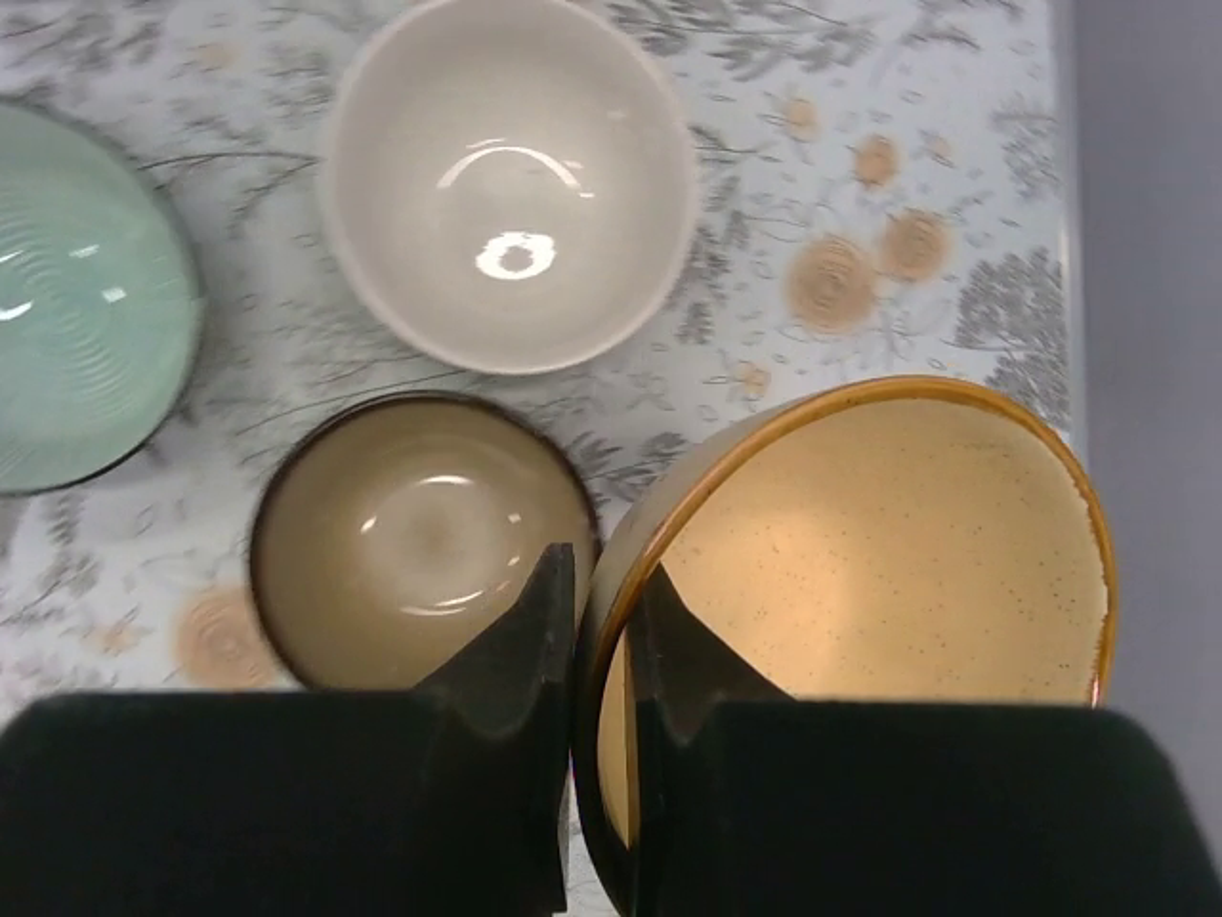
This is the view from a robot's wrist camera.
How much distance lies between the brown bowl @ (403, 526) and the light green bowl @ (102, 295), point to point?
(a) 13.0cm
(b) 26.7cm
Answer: a
